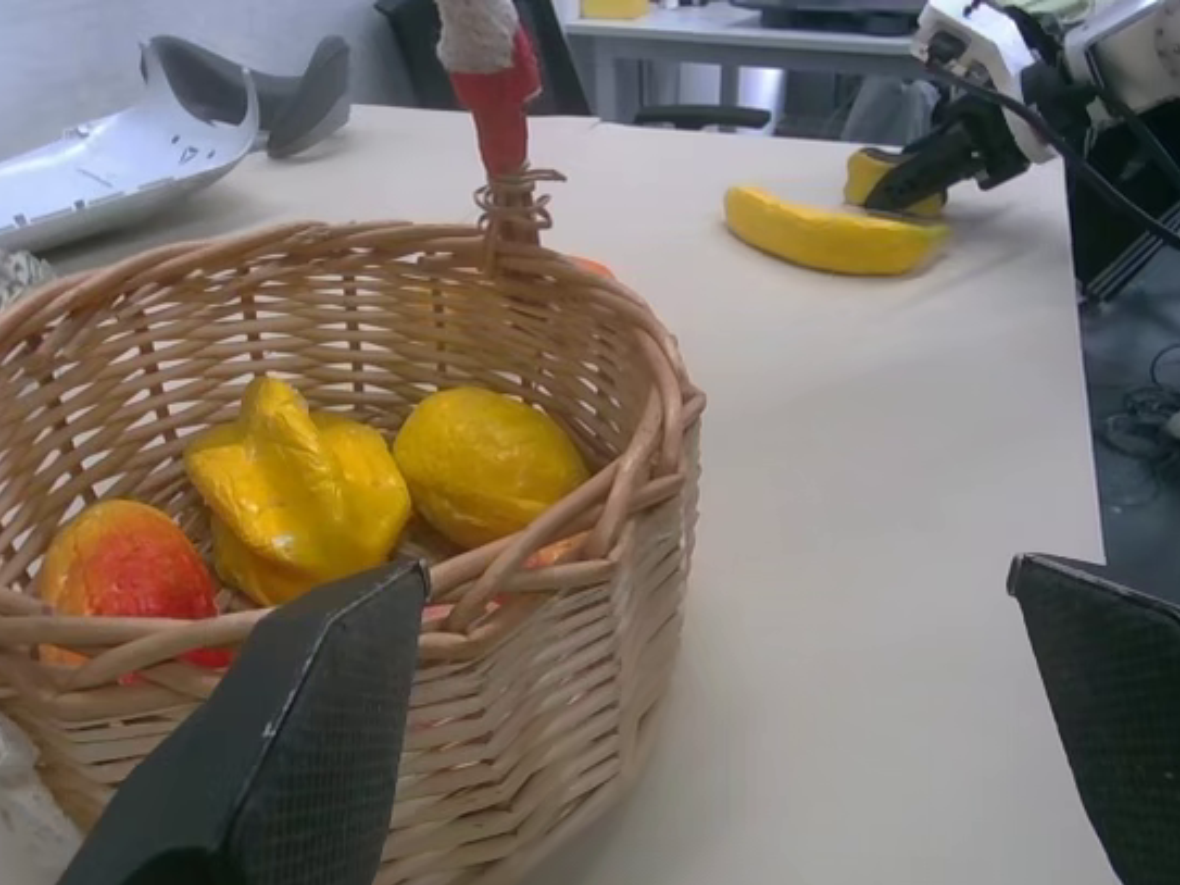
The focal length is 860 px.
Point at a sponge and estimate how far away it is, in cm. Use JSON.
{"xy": [868, 164], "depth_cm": 57.3}
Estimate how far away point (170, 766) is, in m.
0.061
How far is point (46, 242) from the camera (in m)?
0.556
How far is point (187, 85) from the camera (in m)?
0.669
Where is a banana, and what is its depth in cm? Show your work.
Pixel: (852, 244)
Endpoints: (726, 216), (928, 256)
Apparent size = √((928 - 726)² + (256 - 216)²) = 206 px
Real size ≈ 13.5 cm
Depth = focal length × real size / apparent size = 860 × 13.5 / 206 = 56.4 cm
